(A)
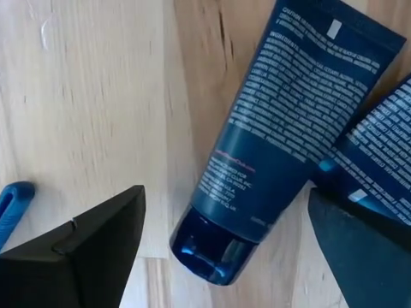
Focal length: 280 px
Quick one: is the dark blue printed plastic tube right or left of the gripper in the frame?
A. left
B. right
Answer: B
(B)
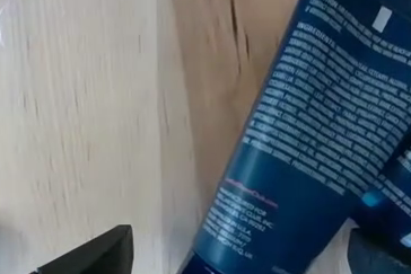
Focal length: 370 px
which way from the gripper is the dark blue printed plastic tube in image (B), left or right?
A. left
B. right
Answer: B
